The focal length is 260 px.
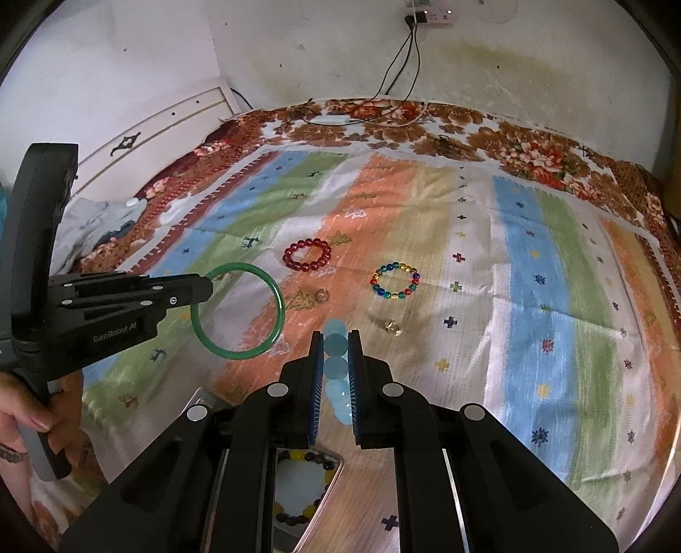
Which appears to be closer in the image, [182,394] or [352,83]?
[182,394]

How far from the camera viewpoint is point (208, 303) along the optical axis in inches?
13.59

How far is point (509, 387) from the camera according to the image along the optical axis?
22.5cm

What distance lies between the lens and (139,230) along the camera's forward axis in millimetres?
524

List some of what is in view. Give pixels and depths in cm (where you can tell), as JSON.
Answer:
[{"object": "power strip", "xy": [430, 16]}, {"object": "shiny tin box", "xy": [304, 497], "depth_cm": 17.4}, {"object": "pale blue bead bracelet", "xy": [336, 365]}]

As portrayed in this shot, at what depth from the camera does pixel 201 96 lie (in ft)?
2.79

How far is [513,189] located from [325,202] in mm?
437

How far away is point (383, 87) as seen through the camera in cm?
79.6

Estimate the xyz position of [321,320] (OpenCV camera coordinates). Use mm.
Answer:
(-22, 51, 317)

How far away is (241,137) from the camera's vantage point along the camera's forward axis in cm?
85.3

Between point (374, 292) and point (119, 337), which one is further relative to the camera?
point (374, 292)

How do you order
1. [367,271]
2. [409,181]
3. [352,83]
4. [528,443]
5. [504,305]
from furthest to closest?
[352,83], [409,181], [367,271], [504,305], [528,443]

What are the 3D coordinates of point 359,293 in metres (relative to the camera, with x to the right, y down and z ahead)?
(0.026, 0.019, 0.339)

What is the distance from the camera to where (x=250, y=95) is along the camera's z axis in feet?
3.24

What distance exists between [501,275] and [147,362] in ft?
1.68

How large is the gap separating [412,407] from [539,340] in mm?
301

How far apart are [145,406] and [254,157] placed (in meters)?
0.73

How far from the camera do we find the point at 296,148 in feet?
2.38
